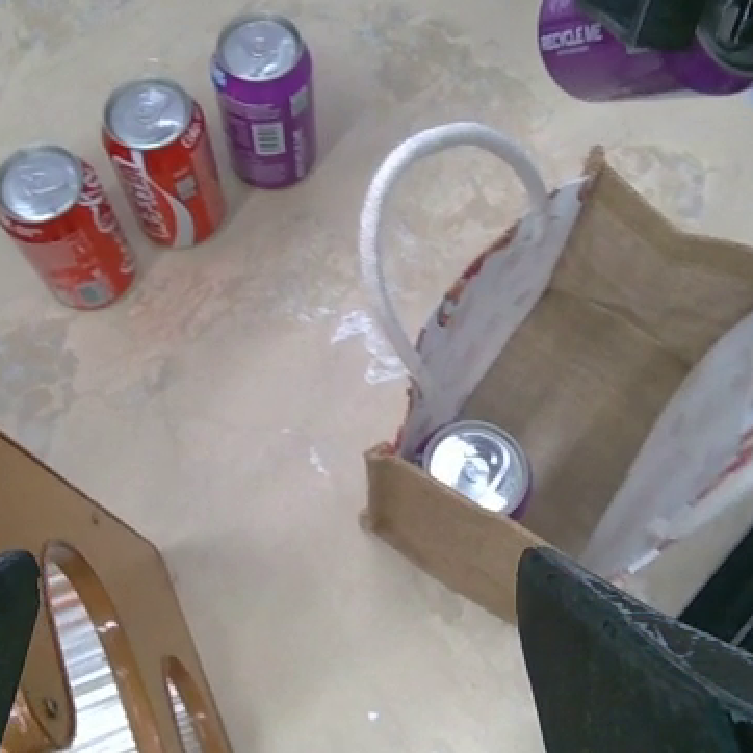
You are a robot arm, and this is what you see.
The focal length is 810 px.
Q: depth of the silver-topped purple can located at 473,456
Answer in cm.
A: 42.1
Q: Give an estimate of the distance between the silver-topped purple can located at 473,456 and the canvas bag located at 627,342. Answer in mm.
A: 190
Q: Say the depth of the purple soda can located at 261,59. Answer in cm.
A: 49.8
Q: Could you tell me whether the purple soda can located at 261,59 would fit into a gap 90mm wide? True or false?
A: true
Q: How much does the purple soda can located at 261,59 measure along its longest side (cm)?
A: 11.8
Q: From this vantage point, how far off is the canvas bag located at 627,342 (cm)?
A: 54.2
